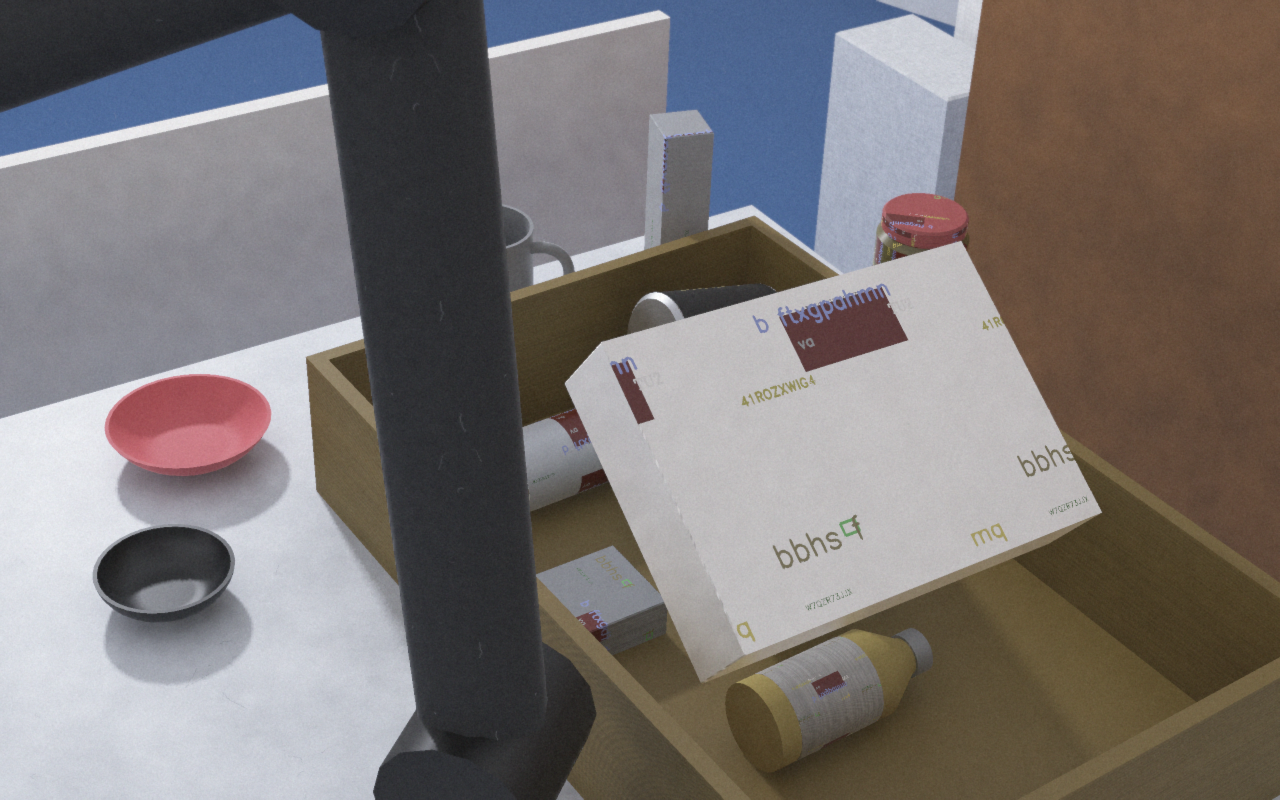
From this vantage point, how far off is the bowl at pixel (188, 423)? Measure in feet. Roughly is fine. Write numbers in words. five feet
Check whether the box at pixel (826, 453) measures more than 0.42 feet from side to side. (yes/no) yes
